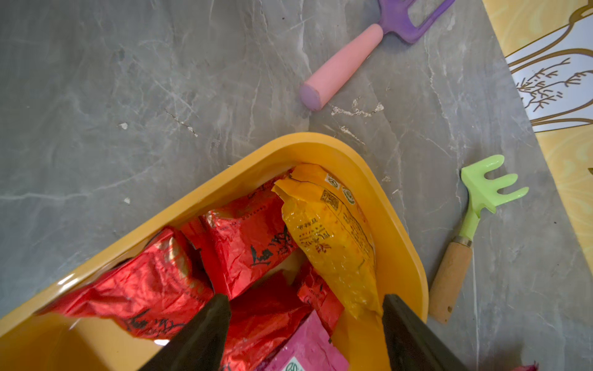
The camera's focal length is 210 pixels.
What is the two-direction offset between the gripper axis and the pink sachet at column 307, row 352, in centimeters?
right by 0.3, down by 6.4

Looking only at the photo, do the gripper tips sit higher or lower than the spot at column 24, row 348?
higher

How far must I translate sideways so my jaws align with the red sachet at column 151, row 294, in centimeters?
left by 7.7

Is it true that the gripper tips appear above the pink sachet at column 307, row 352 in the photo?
yes

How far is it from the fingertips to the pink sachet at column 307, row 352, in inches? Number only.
2.6

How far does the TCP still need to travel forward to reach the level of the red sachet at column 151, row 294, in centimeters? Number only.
0.8

